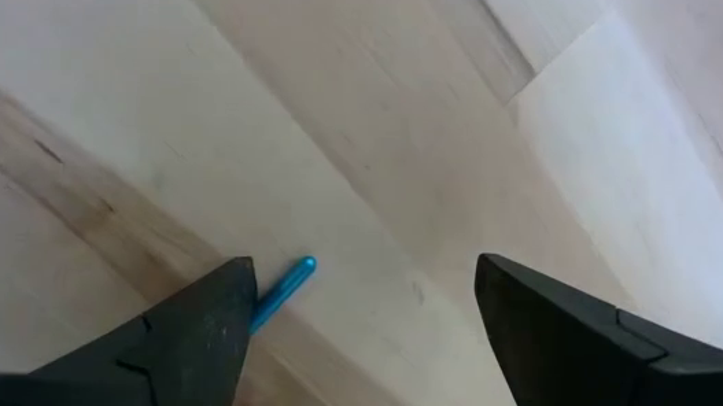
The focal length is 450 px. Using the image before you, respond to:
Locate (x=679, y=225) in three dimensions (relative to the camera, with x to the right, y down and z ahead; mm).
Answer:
(97, 7, 142)

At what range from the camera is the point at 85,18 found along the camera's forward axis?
0.278 feet

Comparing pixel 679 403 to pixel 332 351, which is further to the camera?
pixel 332 351

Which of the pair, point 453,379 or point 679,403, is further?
point 453,379

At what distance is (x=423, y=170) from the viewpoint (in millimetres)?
112

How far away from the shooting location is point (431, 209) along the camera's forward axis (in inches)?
4.52

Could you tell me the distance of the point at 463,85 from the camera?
0.112m

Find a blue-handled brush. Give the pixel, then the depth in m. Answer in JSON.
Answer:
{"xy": [287, 287], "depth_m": 0.105}

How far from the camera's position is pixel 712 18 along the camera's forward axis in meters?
0.132

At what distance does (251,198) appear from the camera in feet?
0.330

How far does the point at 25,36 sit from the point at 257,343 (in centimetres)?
8.1

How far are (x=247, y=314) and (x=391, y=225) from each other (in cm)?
4.1

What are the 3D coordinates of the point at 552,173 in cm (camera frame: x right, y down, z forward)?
(5.1, -0.8, 12.4)

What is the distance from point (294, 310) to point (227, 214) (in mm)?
29

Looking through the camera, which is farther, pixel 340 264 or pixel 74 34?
pixel 340 264

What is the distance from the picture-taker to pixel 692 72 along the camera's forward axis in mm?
133

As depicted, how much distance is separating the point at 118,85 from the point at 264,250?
1.84 inches

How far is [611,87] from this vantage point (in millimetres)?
125
